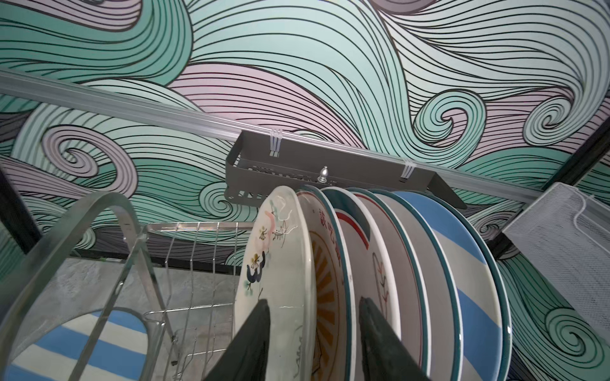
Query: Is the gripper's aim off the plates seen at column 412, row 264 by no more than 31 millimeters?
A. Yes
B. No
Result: B.
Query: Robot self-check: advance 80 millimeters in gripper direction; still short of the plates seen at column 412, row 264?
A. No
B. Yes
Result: A.
